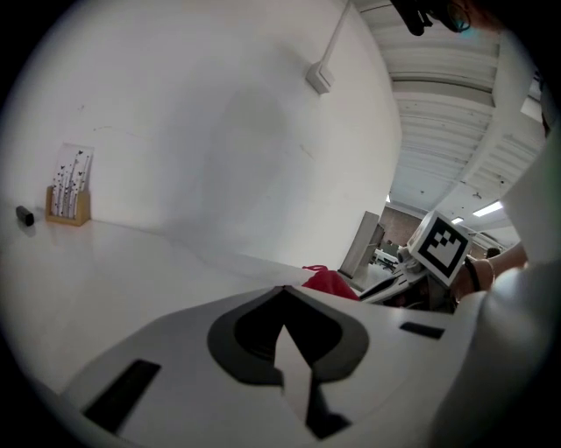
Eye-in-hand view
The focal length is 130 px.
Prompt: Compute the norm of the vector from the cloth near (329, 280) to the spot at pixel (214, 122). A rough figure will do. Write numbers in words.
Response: fifteen inches

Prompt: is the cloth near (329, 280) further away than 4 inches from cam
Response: yep

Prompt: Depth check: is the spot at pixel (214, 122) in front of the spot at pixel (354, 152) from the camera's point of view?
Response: yep

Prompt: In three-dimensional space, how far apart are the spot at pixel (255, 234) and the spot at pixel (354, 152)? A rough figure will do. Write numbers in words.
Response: twenty-six inches

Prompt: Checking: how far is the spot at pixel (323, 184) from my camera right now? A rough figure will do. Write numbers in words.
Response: twenty-one inches

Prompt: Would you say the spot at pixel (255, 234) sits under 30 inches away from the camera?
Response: yep

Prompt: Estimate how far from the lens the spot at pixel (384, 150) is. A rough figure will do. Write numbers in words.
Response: thirty-six inches

